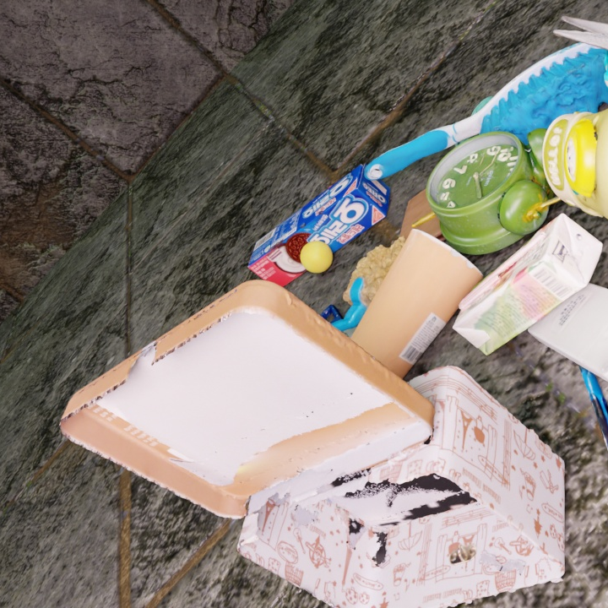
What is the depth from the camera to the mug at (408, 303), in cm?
69.8
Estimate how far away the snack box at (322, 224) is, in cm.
99.6
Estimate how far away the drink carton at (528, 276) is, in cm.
58.9
